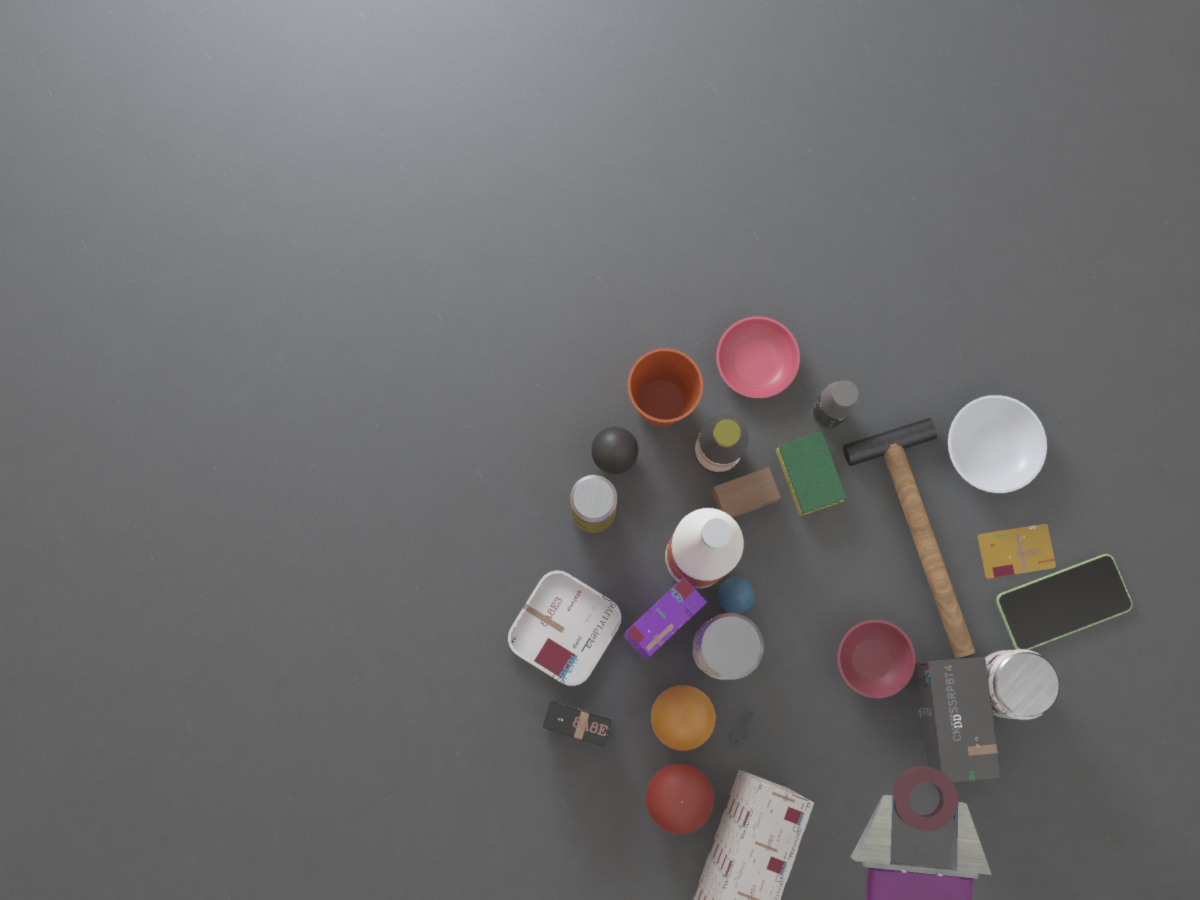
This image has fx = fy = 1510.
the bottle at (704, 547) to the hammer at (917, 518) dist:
0.36 meters
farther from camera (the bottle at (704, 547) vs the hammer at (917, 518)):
the hammer
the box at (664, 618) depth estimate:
1.62 meters
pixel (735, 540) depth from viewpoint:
1.60 meters
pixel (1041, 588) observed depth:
1.80 meters
